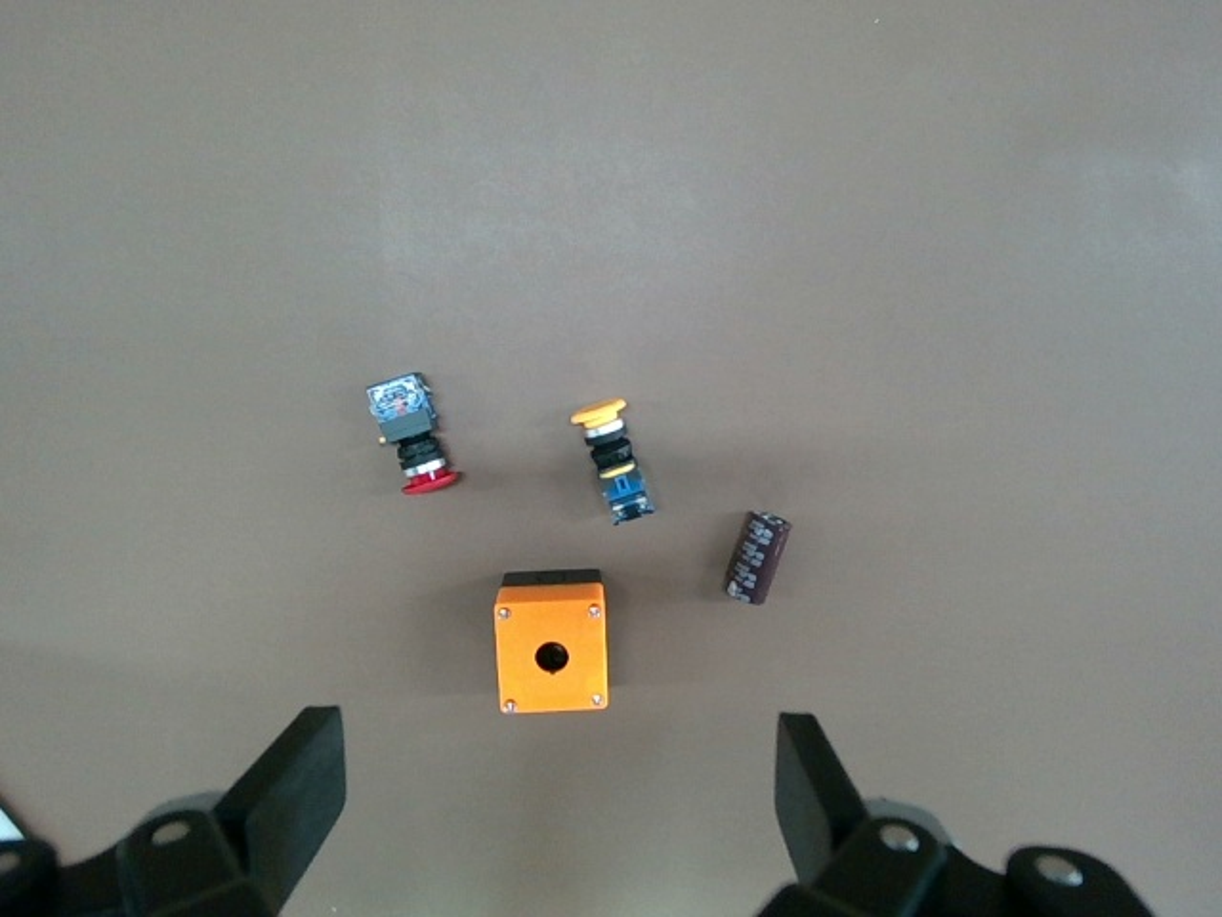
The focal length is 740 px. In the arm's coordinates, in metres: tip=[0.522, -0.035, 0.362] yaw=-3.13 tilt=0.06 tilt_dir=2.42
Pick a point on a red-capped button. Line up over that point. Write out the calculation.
Red-capped button: at (411, 440)
Where the gripper would land: (572, 465)
Offset right in the image ≈ -0.107 m
Offset up in the image ≈ 0.023 m
Image right, in the arm's axes = (cos(yaw), sin(yaw)) = (cos(-3.13), sin(-3.13)) = (-1.000, -0.012)
Image up, in the arm's axes = (-sin(yaw), cos(yaw)) = (0.012, -1.000)
Move = offset right × image right + offset up × image up = -0.107 × (-1.000, -0.012) + 0.023 × (0.012, -1.000) = (0.107, -0.022) m
Target = tip + move = (0.522, -0.035) + (0.107, -0.022) = (0.629, -0.057) m
Length of the move = √(0.107² + (-0.022)²) = 0.109 m
Lined up already (within 0.02 m)? 0.109 ≥ 0.02, so no
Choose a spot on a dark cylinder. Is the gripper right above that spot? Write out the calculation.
Dark cylinder: at (758, 554)
Where the gripper would land: (572, 465)
Offset right in the image ≈ 0.130 m
Offset up in the image ≈ -0.063 m
Image right, in the arm's axes = (cos(yaw), sin(yaw)) = (cos(-3.13), sin(-3.13)) = (-1.000, -0.012)
Image up, in the arm's axes = (-sin(yaw), cos(yaw)) = (0.012, -1.000)
Move = offset right × image right + offset up × image up = 0.130 × (-1.000, -0.012) + (-0.063) × (0.012, -1.000) = (-0.131, 0.061) m
Target = tip + move = (0.522, -0.035) + (-0.131, 0.061) = (0.391, 0.026) m
Length of the move = √((-0.131)² + 0.061²) = 0.145 m
Lined up (within 0.02 m)? 0.145 ≥ 0.02, so no
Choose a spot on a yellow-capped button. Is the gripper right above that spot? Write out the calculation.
Yellow-capped button: at (615, 465)
Where the gripper would land: (572, 465)
Offset right in the image ≈ 0.029 m
Offset up in the image ≈ 0.005 m
Image right, in the arm's axes = (cos(yaw), sin(yaw)) = (cos(-3.13), sin(-3.13)) = (-1.000, -0.012)
Image up, in the arm's axes = (-sin(yaw), cos(yaw)) = (0.012, -1.000)
Move = offset right × image right + offset up × image up = 0.029 × (-1.000, -0.012) + 0.005 × (0.012, -1.000) = (-0.029, -0.005) m
Target = tip + move = (0.522, -0.035) + (-0.029, -0.005) = (0.493, -0.040) m
Length of the move = √((-0.029)² + (-0.005)²) = 0.029 m
Lined up (within 0.02 m)? 0.029 ≥ 0.02, so no
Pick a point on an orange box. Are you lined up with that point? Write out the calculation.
Orange box: at (550, 644)
Where the gripper would land: (572, 465)
Offset right in the image ≈ -0.016 m
Offset up in the image ≈ -0.118 m
Image right, in the arm's axes = (cos(yaw), sin(yaw)) = (cos(-3.13), sin(-3.13)) = (-1.000, -0.012)
Image up, in the arm's axes = (-sin(yaw), cos(yaw)) = (0.012, -1.000)
Move = offset right × image right + offset up × image up = -0.016 × (-1.000, -0.012) + (-0.118) × (0.012, -1.000) = (0.015, 0.118) m
Target = tip + move = (0.522, -0.035) + (0.015, 0.118) = (0.537, 0.083) m
Length of the move = √(0.015² + 0.118²) = 0.119 m
Lined up (within 0.02 m)? 0.119 ≥ 0.02, so no
